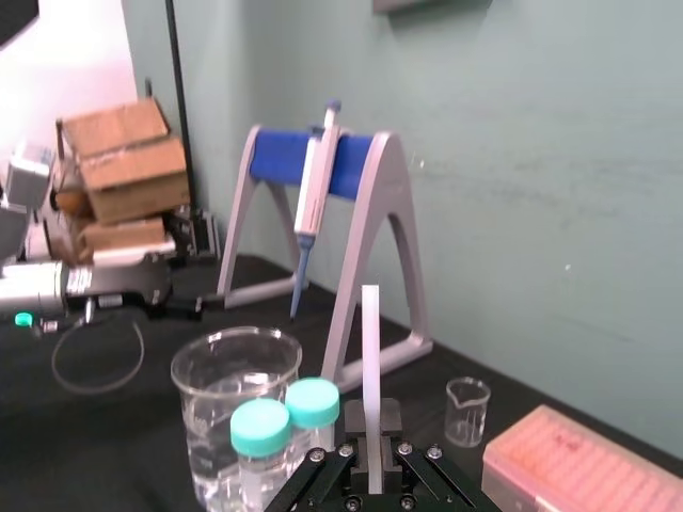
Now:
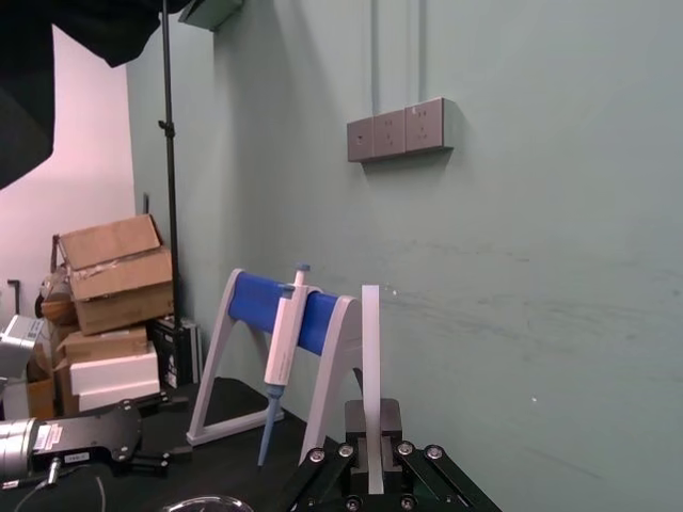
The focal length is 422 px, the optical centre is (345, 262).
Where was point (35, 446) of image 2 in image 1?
[68, 288]
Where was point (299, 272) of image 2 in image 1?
[329, 111]
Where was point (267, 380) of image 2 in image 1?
[297, 230]
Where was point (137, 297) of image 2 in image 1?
[149, 186]
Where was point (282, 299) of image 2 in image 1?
[311, 140]
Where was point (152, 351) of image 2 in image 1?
[170, 240]
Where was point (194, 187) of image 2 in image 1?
[199, 65]
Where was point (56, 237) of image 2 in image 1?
[59, 123]
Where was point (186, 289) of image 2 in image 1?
[198, 180]
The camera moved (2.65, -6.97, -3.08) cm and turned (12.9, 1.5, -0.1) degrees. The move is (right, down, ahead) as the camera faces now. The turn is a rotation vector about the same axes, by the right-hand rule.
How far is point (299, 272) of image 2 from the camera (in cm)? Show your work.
Same point in image 1: (329, 111)
Lens distortion: small
With the camera's turn undone = (329, 111) rotated by (-12.9, -1.5, 0.1) degrees = (319, 212)
Disparity in y = 212 − 272 = -60 px
Pixels from centre = 212 − 262 = -50 px
Depth = (focal length × move down − pixels from centre × move ahead) / disparity = (422 × (-6.97) − (-50) × (-3.08)) / (-60) = (-2941.34 − 154) / (-60) = -3095.34 / (-60) = 51.6 cm
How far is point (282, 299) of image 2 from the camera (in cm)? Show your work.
Same point in image 1: (311, 140)
Lens distortion: small
With the camera's turn undone = (311, 140) rotated by (-12.9, -1.5, 0.1) degrees = (301, 238)
Disparity in y = 238 − 299 = -61 px
Pixels from centre = 238 − 262 = -24 px
Depth = (focal length × move down − pixels from centre × move ahead) / disparity = (422 × (-6.97) − (-24) × (-3.08)) / (-61) = (-2941.34 − 73.92) / (-61) = -3015.26 / (-61) = 49.4 cm
